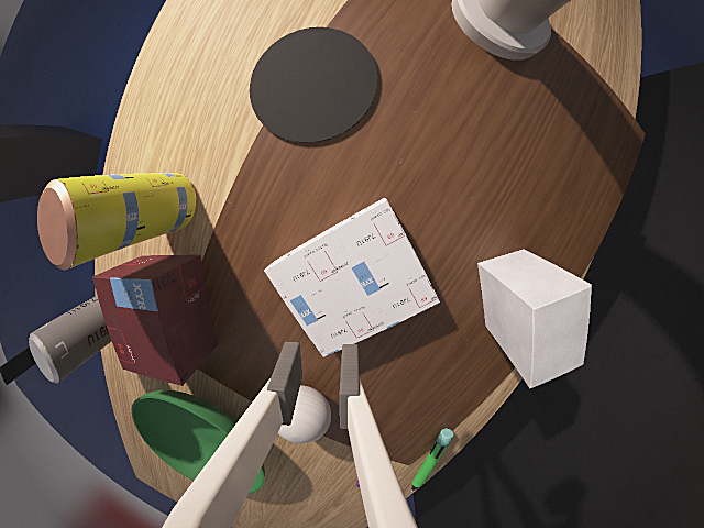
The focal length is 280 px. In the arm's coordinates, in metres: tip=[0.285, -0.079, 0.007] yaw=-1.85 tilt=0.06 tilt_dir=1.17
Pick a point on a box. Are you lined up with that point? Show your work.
Box: pixel (353, 279)
Spot straight below the gripper: (340, 292)
Offset right in the picture ~ 0.010 m
Offset up in the picture ~ 0.010 m
Picture right, in the arm's axes = (cos(yaw), sin(yaw)) = (cos(-1.85), sin(-1.85)) = (-0.276, -0.961)
Picture up, in the arm's axes = (-sin(yaw), cos(yaw)) = (0.961, -0.276)
Move = offset right * picture right + offset up * picture up = 0.010 * (-0.276, -0.961) + 0.010 * (0.961, -0.276) = (0.007, -0.012) m
Goal = tip + move = (0.285, -0.079) + (0.007, -0.012) = (0.292, -0.091) m
Length of the move = sqrt(0.007**2 + (-0.012)**2) = 0.014 m
Lined up (within 0.02 m)? 0.014 < 0.02, so yes
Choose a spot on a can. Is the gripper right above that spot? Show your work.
Can: pixel (110, 213)
Spot straight below the gripper: (340, 292)
Offset right in the picture ~ -0.130 m
Offset up in the picture ~ 0.069 m
Picture right, in the arm's axes = (cos(yaw), sin(yaw)) = (cos(-1.85), sin(-1.85)) = (-0.276, -0.961)
Picture up, in the arm's axes = (-sin(yaw), cos(yaw)) = (0.961, -0.276)
Move = offset right * picture right + offset up * picture up = -0.130 * (-0.276, -0.961) + 0.069 * (0.961, -0.276) = (0.102, 0.106) m
Goal = tip + move = (0.285, -0.079) + (0.102, 0.106) = (0.387, 0.027) m
Length of the move = sqrt(0.102**2 + 0.106**2) = 0.147 m
Lined up (within 0.02 m)? 0.147 >= 0.02, so no
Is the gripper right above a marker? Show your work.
Marker: pixel (432, 458)
Spot straight below the gripper: (340, 292)
Offset right in the picture ~ 0.108 m
Offset up in the picture ~ -0.220 m
Picture right, in the arm's axes = (cos(yaw), sin(yaw)) = (cos(-1.85), sin(-1.85)) = (-0.276, -0.961)
Picture up, in the arm's axes = (-sin(yaw), cos(yaw)) = (0.961, -0.276)
Move = offset right * picture right + offset up * picture up = 0.108 * (-0.276, -0.961) + (-0.220) * (0.961, -0.276) = (-0.241, -0.043) m
Goal = tip + move = (0.285, -0.079) + (-0.241, -0.043) = (0.044, -0.122) m
Length of the move = sqrt((-0.241)**2 + (-0.043)**2) = 0.245 m
Lined up (within 0.02 m)? 0.245 >= 0.02, so no
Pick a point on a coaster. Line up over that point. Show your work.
Coaster: pixel (314, 85)
Spot straight below the gripper: (340, 292)
Offset right in the picture ~ -0.025 m
Offset up in the picture ~ 0.156 m
Picture right, in the arm's axes = (cos(yaw), sin(yaw)) = (cos(-1.85), sin(-1.85)) = (-0.276, -0.961)
Picture up, in the arm's axes = (-sin(yaw), cos(yaw)) = (0.961, -0.276)
Move = offset right * picture right + offset up * picture up = -0.025 * (-0.276, -0.961) + 0.156 * (0.961, -0.276) = (0.157, -0.019) m
Goal = tip + move = (0.285, -0.079) + (0.157, -0.019) = (0.442, -0.098) m
Length of the move = sqrt(0.157**2 + (-0.019)**2) = 0.158 m
Lined up already (within 0.02 m)? 0.158 >= 0.02, so no
